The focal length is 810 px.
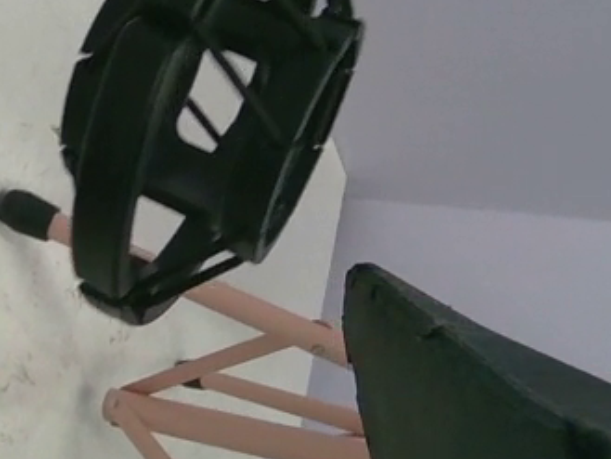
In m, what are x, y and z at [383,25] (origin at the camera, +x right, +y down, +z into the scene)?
(0.069, -0.189, 0.764)

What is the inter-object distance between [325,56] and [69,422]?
353 mm

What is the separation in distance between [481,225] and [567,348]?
178mm

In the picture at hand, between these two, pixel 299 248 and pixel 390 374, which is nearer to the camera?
pixel 390 374

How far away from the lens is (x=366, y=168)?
1053mm

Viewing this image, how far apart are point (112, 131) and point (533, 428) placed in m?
0.073

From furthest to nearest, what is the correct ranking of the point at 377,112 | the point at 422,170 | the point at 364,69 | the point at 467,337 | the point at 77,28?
the point at 422,170 → the point at 377,112 → the point at 364,69 → the point at 77,28 → the point at 467,337

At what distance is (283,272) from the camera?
2.751 feet

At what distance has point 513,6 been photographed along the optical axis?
2.340 ft

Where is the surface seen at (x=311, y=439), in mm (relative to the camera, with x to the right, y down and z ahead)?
(1, 105, 417)

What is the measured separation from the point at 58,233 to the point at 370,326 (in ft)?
0.836

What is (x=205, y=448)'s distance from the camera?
662 millimetres

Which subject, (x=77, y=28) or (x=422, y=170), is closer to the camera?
(x=77, y=28)

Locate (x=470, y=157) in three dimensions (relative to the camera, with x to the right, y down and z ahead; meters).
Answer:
(0.184, -0.085, 0.977)

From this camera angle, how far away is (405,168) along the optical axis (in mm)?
1034

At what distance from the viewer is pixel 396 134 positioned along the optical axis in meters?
0.957

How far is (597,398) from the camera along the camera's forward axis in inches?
3.66

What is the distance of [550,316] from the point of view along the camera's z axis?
103.8 cm

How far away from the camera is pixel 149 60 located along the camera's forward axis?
12.0 cm

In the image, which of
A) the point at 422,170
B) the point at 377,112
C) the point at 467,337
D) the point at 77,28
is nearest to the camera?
the point at 467,337

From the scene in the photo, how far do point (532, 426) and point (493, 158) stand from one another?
0.911 metres

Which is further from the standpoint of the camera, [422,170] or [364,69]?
[422,170]

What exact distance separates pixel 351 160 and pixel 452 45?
28.3 cm
